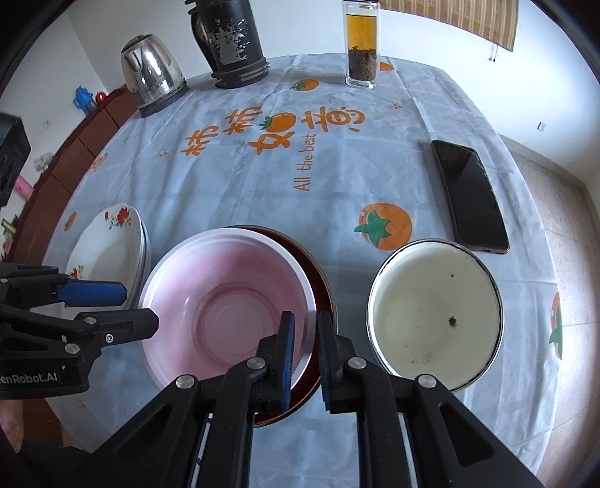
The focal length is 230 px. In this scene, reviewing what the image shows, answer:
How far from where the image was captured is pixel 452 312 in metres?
0.16

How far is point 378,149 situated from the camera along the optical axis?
25.2 cm

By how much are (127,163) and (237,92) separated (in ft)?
0.89

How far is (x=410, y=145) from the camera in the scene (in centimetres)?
25.2

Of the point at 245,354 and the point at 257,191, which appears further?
the point at 257,191

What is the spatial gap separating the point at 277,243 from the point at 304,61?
58.5cm

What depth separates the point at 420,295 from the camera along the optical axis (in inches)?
6.84

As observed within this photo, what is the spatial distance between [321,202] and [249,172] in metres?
0.10

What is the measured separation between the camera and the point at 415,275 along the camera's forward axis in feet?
0.54

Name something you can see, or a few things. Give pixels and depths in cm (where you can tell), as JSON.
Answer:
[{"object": "pink plastic bowl", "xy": [233, 300], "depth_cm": 16.7}, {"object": "steel kettle", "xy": [152, 81]}, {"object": "glass tea bottle", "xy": [362, 45]}, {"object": "white enamel bowl", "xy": [435, 312], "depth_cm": 16.8}, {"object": "black jug", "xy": [229, 41]}, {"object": "black phone", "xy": [468, 195], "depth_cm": 20.4}]

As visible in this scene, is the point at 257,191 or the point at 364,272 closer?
the point at 364,272

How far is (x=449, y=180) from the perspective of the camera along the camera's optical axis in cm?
21.5

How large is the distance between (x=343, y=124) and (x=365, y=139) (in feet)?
0.15

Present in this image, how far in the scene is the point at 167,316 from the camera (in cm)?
14.0

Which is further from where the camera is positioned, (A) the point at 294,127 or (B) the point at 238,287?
(A) the point at 294,127

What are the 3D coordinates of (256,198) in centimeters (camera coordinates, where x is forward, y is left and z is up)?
(24.0, 4.9, 6.5)

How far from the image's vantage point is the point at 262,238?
142mm

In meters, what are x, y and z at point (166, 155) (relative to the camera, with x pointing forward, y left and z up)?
(0.311, 0.229, 0.173)
